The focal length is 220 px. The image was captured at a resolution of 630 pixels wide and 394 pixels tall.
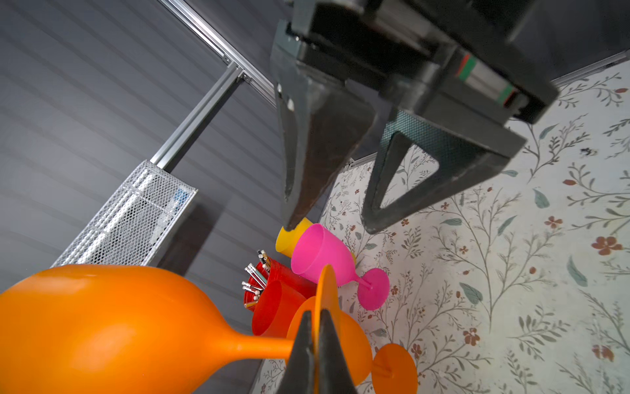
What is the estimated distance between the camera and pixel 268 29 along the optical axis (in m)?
0.56

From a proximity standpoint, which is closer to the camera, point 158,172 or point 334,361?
point 334,361

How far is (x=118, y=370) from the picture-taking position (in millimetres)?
94

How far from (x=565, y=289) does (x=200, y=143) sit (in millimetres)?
717

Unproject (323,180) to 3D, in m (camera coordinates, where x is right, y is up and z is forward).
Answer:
(0.003, 0.006, 0.089)

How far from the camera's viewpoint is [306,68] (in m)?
0.07

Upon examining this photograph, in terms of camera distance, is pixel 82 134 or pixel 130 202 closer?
pixel 130 202

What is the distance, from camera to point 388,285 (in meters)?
0.40

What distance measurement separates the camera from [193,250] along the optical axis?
554mm

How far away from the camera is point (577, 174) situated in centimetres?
27.5

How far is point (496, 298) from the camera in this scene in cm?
27.5

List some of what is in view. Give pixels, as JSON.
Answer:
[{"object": "orange wine glass", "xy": [102, 324]}]

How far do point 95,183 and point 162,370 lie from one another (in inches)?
21.81

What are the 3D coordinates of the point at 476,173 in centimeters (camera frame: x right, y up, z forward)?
(7.1, 1.0, 9.8)

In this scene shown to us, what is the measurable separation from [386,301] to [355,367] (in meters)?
0.17

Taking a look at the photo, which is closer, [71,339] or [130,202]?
[71,339]

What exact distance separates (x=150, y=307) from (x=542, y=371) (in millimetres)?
343

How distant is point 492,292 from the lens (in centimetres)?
28.0
